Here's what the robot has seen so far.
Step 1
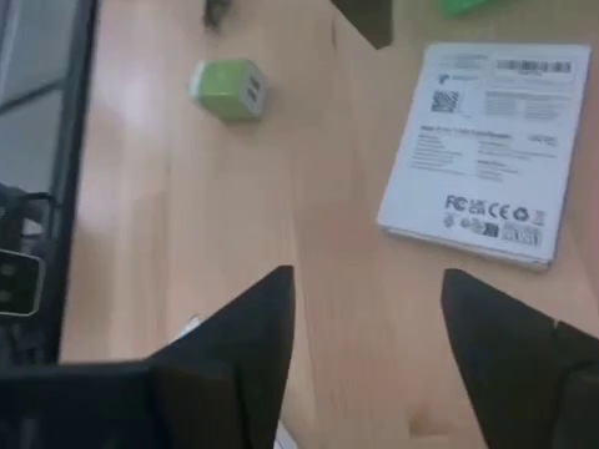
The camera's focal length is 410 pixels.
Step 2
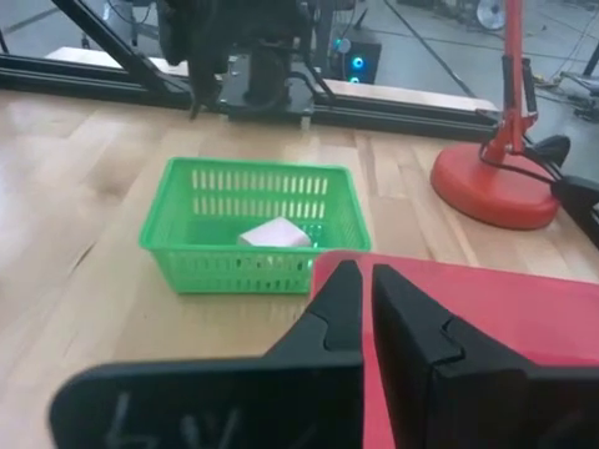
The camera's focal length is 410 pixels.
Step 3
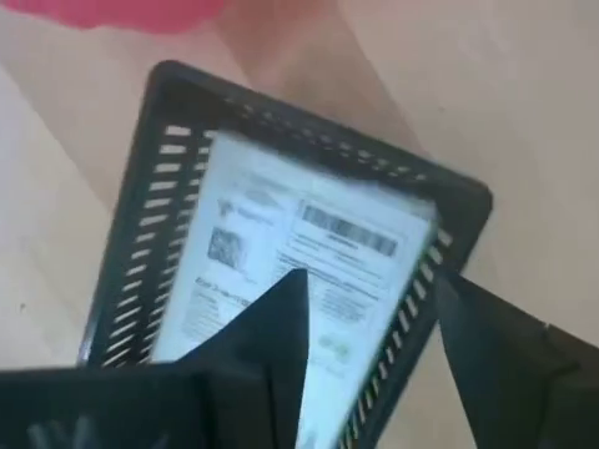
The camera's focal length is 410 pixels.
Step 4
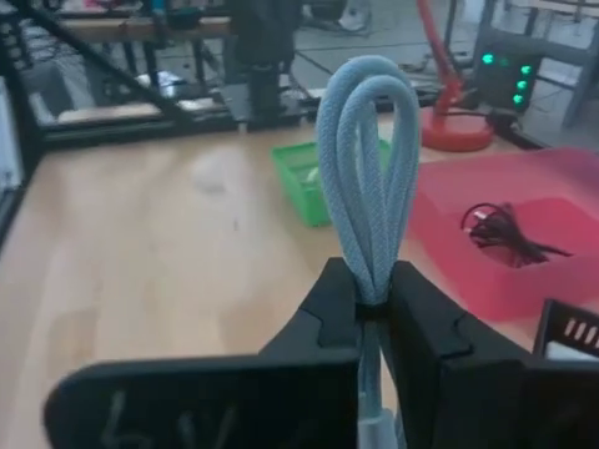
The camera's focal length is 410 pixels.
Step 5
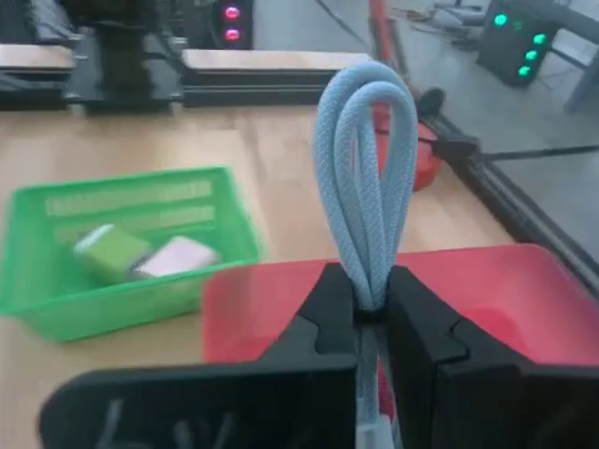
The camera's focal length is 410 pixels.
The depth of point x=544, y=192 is 208.5 centimetres.
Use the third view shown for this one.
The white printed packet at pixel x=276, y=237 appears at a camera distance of 14.4 centimetres.
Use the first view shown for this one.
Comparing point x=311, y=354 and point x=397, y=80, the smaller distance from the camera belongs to point x=311, y=354.
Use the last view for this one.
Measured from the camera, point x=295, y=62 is 65.0 centimetres away.
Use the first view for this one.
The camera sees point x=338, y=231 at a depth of 22.8 centimetres.
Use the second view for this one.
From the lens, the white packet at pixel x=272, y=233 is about 32.2 centimetres away.
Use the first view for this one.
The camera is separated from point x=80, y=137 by 36.0 centimetres.
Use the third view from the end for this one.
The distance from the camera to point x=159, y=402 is 3.6 centimetres.
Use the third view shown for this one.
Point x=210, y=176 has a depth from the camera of 14.3 centimetres.
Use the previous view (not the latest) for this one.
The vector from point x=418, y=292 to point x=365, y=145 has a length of 3.4 centimetres.
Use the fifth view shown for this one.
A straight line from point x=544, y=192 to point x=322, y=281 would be 240.8 centimetres long.
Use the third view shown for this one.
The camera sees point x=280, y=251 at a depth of 14.5 centimetres.
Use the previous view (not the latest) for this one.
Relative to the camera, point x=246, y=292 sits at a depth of 37.6 centimetres.
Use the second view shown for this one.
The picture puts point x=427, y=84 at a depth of 307.4 centimetres.
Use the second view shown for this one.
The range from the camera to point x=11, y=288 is 29.7 centimetres.
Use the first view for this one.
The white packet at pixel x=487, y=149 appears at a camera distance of 19.1 centimetres.
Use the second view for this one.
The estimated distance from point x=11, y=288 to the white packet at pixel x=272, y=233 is 18.3 centimetres.
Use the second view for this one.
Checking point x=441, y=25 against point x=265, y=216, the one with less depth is point x=265, y=216.
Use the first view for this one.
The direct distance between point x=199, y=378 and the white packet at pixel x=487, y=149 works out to 18.6 centimetres.
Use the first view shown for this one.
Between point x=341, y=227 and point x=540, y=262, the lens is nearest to point x=540, y=262.
